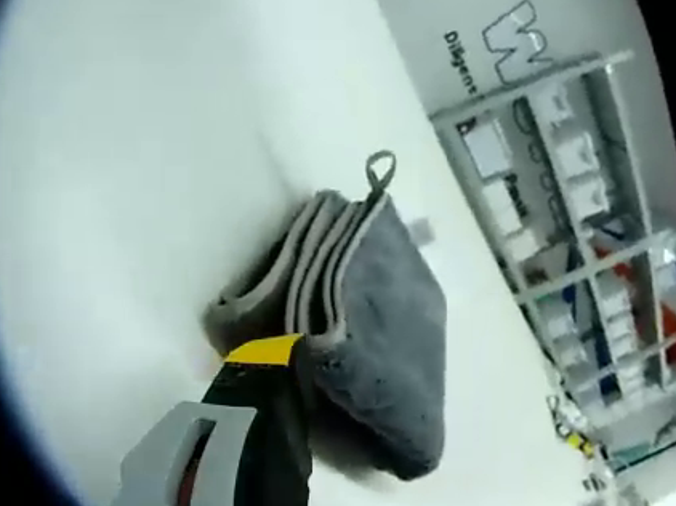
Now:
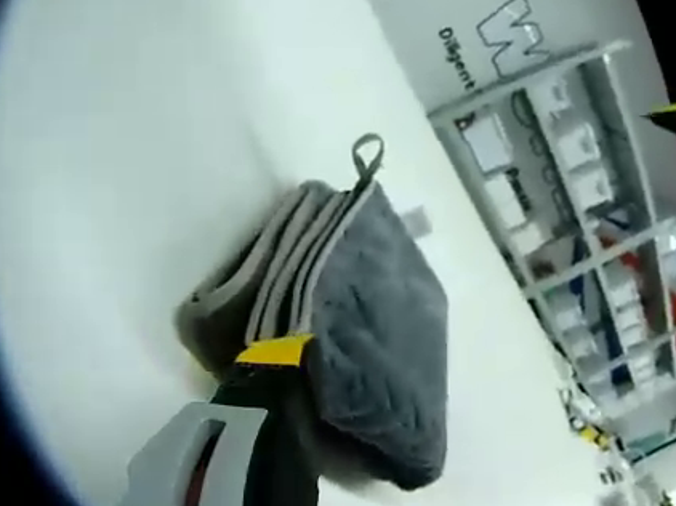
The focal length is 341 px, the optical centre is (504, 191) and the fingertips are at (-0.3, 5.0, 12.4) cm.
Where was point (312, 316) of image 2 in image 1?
[342, 320]
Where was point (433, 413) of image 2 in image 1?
[433, 412]
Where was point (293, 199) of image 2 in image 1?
[311, 207]
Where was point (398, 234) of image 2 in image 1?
[405, 244]
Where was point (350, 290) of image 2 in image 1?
[365, 296]
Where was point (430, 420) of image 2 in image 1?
[430, 417]
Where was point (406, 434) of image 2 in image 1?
[410, 429]
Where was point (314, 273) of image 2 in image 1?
[337, 279]
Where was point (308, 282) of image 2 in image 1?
[334, 288]
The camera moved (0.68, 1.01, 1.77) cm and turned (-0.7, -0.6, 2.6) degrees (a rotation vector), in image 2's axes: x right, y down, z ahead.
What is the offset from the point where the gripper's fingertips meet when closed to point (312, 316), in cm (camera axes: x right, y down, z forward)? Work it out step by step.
Match in image 1: (342, 320)
Lens distortion: too large to triangulate
Depth ~ 12.5 cm
Right of the camera ~ -8.4 cm
Down from the camera ~ 5.5 cm
From the fingertips = (right, down, depth) - fingertips = (-8.4, 5.5, 12.5) - (-0.3, 5.0, 12.4) = (-8.1, 0.5, 0.1) cm
If I closed now, would that point be between the fingertips? no
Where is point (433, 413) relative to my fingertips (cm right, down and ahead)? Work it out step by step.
Match in image 1: (433, 412)
Lens distortion: too large to triangulate
Depth ~ 16.9 cm
Right of the camera ~ -4.2 cm
Down from the camera ~ 13.3 cm
From the fingertips = (right, down, depth) - fingertips = (-4.2, 13.3, 16.9) - (-0.3, 5.0, 12.4) = (-3.9, 8.3, 4.5) cm
If I closed now, would that point be between the fingertips? no
